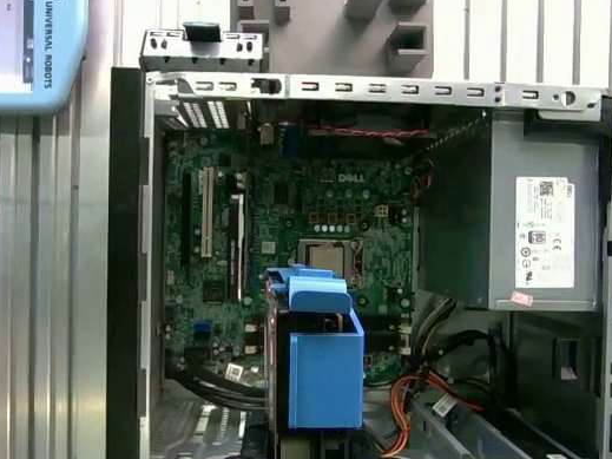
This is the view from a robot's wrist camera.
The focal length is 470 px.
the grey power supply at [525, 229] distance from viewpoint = 33 cm
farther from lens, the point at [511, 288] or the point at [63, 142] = the point at [63, 142]
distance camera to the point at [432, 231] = 45 cm
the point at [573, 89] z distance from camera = 33 cm
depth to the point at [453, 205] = 40 cm
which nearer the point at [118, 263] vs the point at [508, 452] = the point at [118, 263]
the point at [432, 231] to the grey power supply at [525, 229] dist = 12 cm
